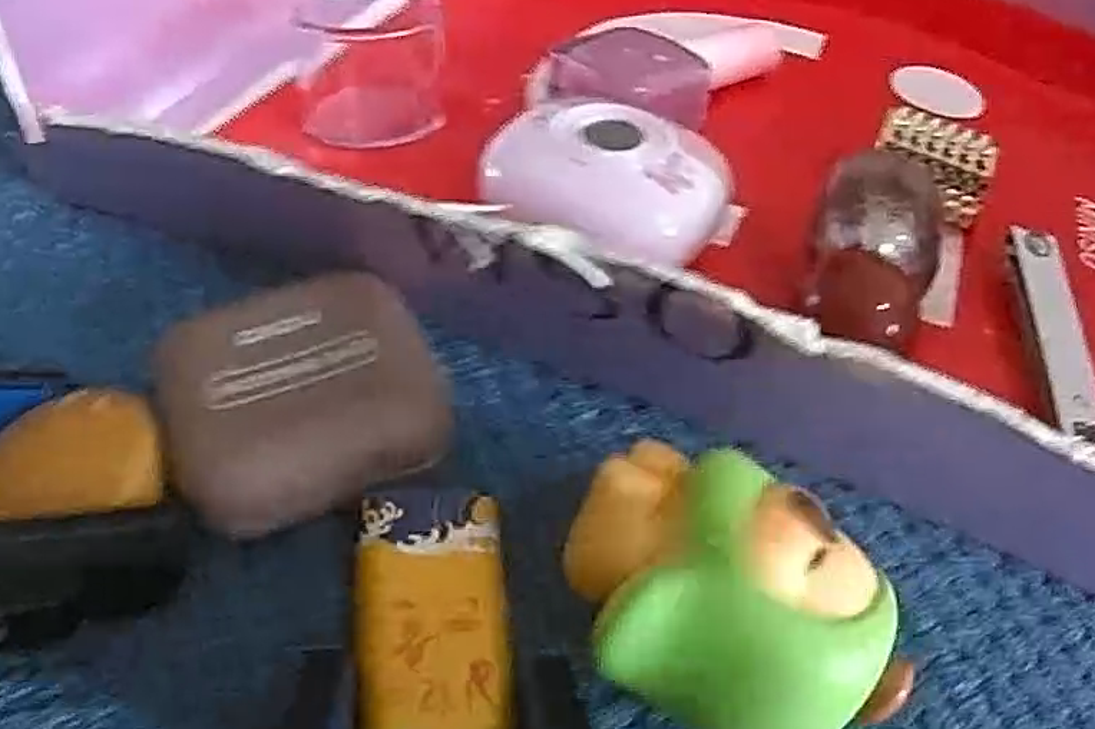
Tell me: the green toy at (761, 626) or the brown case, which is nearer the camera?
green toy
